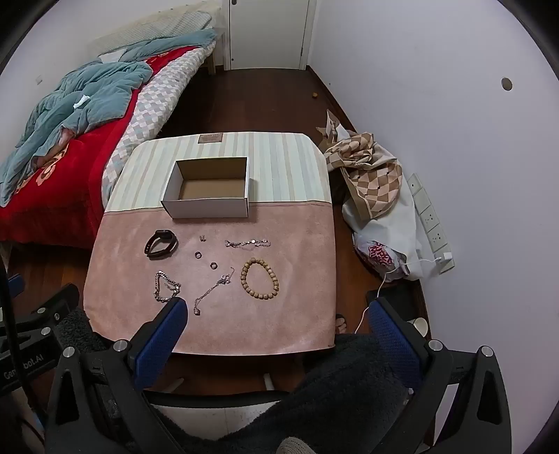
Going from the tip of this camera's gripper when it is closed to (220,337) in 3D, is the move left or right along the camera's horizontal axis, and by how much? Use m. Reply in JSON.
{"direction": "left", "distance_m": 0.107}

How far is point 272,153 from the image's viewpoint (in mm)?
572

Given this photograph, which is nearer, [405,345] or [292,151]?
[405,345]

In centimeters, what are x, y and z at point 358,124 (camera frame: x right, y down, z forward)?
(54.2, -75.5, 123.3)

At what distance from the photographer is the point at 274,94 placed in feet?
5.247

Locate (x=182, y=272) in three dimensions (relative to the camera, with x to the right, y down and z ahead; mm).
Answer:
(-195, 72, 403)

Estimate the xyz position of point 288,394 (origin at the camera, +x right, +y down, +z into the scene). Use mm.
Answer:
(19, 309, 340)

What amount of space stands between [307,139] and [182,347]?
2.050 feet

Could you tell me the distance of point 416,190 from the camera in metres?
0.800

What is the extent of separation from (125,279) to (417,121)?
117.9cm

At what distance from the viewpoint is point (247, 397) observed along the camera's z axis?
33.7 centimetres

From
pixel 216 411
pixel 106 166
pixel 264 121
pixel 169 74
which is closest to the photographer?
pixel 216 411

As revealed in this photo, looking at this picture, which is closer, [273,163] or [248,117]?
[273,163]

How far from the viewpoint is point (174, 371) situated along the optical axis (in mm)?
661

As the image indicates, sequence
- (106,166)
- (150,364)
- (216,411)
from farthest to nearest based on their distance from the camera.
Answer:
(106,166), (216,411), (150,364)

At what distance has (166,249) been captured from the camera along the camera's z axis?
0.409 m

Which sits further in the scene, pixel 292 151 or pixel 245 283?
pixel 292 151

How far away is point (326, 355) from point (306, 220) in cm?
29.7

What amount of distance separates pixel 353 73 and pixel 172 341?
66.34 inches

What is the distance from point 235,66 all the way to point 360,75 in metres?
1.589

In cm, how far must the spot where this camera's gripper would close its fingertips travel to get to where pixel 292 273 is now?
29.6

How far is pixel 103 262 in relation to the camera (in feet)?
1.273

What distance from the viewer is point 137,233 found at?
0.431 m

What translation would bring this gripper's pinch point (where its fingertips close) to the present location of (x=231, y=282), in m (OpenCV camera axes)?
(-0.092, 0.052, 0.274)

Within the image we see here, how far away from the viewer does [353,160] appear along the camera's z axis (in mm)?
871

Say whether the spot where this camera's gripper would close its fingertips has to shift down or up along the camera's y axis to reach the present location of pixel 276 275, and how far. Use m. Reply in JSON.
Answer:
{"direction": "down", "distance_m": 0.039}

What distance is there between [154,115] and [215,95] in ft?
3.874
